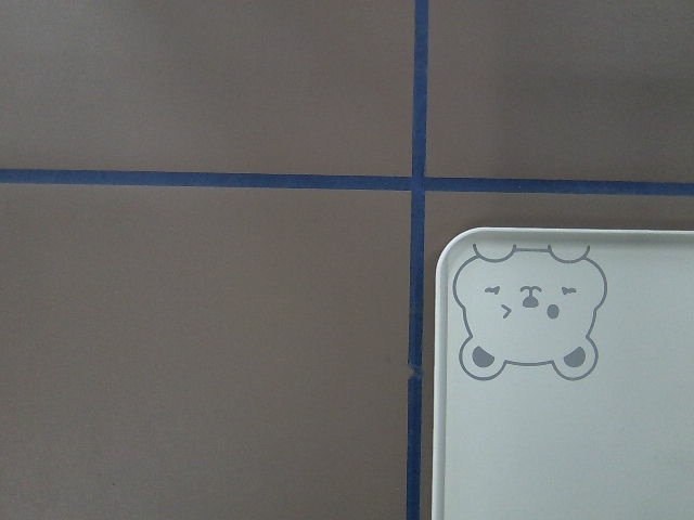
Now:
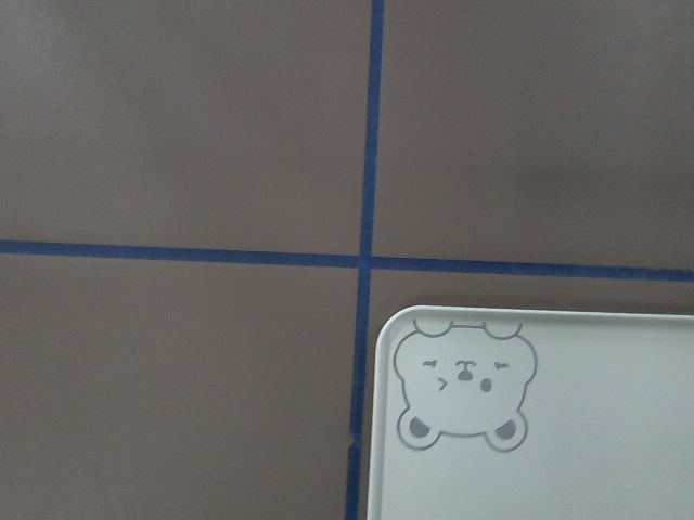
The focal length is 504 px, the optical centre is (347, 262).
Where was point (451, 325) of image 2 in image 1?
[514, 249]
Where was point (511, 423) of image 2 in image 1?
[580, 350]
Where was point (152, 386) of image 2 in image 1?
[200, 322]
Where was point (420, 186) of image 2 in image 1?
[476, 100]
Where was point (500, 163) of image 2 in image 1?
[562, 71]
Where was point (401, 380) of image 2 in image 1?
[462, 308]
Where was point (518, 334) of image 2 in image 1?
[586, 256]
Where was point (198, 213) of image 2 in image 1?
[239, 138]
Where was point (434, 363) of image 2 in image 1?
[497, 289]
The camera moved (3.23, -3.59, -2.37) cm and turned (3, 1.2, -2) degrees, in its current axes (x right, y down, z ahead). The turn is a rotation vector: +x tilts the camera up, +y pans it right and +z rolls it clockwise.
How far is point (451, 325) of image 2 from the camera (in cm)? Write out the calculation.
Same point in image 1: (514, 249)
Lens distortion: small
With the camera's turn undone = (514, 249) rotated by (-3, -1.2, 2) degrees = (502, 281)
Shift in x = 502 - 451 = 51 px
Pixels from centre = 502 - 347 = 155 px
Depth = (focal length * move right - pixels from centre * move ahead) / shift = (504 * 3.23 - 155 * (-2.37)) / 51 = (1627.92 - (-367.35)) / 51 = 1995.27 / 51 = 39.1 cm
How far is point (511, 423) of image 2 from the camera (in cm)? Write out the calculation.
Same point in image 1: (580, 350)
Lens distortion: small
With the camera's turn undone = (580, 350) rotated by (-3, -1.2, 2) degrees = (566, 384)
Shift in x = 566 - 511 = 55 px
Pixels from centre = 566 - 347 = 219 px
Depth = (focal length * move right - pixels from centre * move ahead) / shift = (504 * 3.23 - 219 * (-2.37)) / 55 = (1627.92 - (-519.03)) / 55 = 2146.95 / 55 = 39.0 cm
